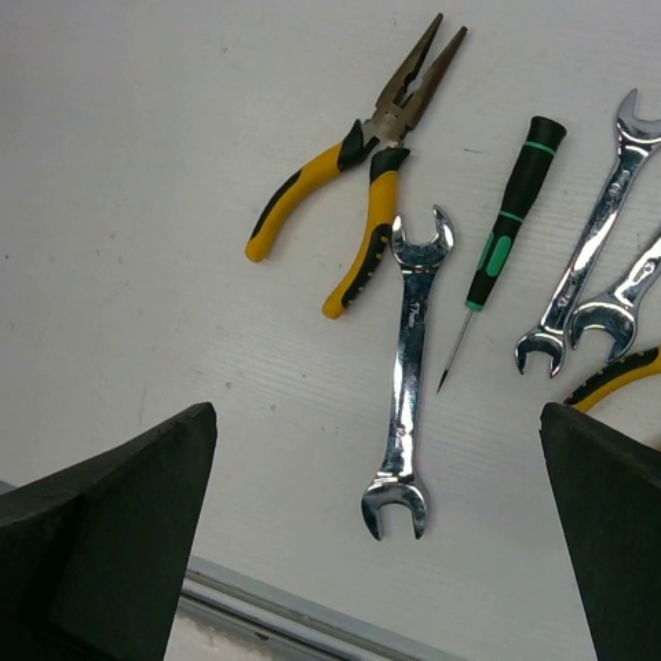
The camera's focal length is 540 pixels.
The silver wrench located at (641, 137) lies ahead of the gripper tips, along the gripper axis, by 158 mm.
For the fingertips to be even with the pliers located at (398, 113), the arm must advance 187 mm.
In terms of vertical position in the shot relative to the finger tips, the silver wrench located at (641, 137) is further up.
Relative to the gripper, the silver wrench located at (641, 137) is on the right.
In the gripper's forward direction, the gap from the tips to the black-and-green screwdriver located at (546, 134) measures 157 mm.
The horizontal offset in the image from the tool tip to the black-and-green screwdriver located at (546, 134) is 80 mm to the right.
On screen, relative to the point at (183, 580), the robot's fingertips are higher.
